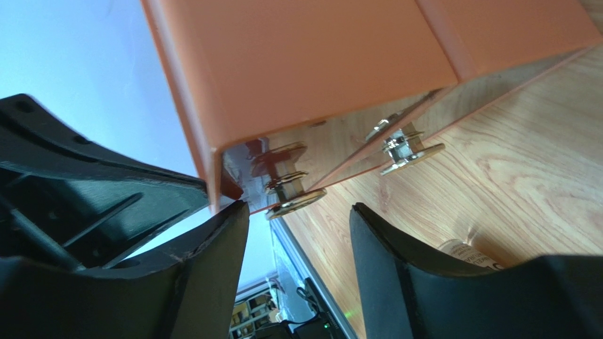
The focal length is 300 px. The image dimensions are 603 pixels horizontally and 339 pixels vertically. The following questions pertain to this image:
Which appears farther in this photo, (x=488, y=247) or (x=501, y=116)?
(x=488, y=247)

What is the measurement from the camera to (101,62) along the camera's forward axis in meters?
0.45

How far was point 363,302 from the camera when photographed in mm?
106

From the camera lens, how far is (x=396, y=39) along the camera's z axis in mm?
83

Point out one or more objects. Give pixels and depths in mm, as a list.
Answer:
- brass knob (297,203): 145 mm
- bottle (471,250): 186 mm

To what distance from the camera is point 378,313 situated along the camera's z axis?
8.6 centimetres

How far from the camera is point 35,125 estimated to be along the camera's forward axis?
16.0 centimetres

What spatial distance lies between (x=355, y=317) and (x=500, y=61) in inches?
16.98

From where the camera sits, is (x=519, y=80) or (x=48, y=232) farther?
(x=48, y=232)

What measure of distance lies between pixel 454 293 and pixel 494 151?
0.15m

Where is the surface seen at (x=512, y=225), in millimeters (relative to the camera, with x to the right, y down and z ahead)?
(121, 32, 169)

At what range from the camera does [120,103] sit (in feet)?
1.61

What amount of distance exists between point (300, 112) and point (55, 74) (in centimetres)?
52.8

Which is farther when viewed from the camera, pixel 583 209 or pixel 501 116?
pixel 501 116

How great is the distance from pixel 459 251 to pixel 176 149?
0.51 m

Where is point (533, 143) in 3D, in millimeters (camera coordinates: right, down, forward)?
(115, -12, 146)

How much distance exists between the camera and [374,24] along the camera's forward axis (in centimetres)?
8.2

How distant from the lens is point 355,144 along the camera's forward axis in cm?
11.9
